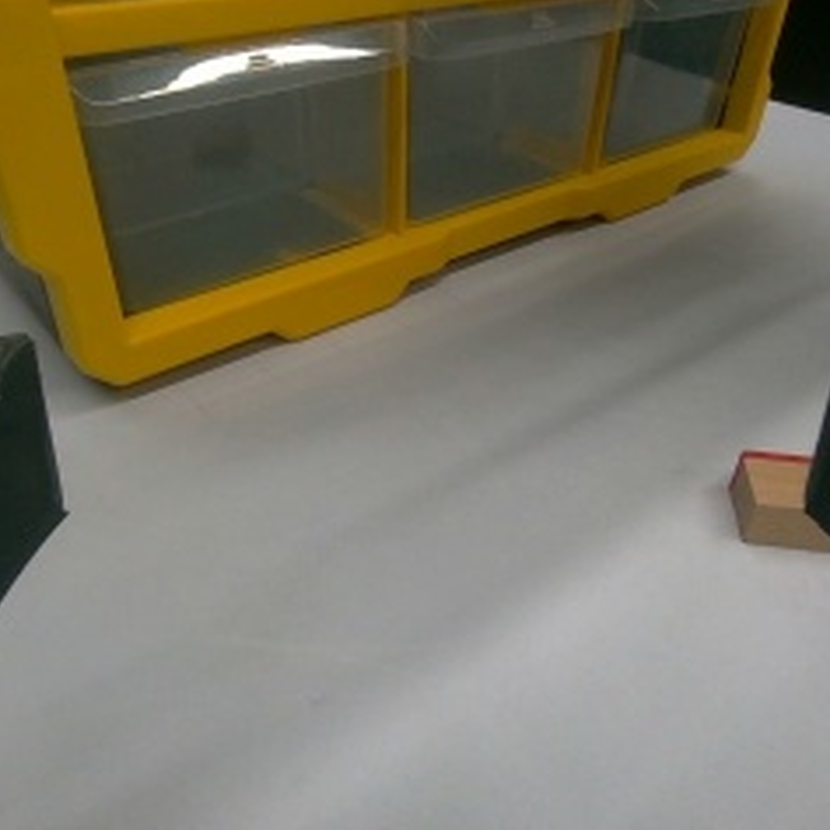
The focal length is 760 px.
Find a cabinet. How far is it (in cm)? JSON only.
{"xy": [355, 183], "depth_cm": 29.1}
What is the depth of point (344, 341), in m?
0.296
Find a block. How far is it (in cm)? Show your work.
Location: (775, 502)
Edges: (784, 453), (784, 548)
Size in the image = 548 - 453 = 95 px
Physical size ≈ 2.8 cm
Depth = focal length × physical size / size in the image = 760 × 2.8 / 95 = 22.4 cm
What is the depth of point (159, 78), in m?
0.215
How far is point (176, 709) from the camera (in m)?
0.172
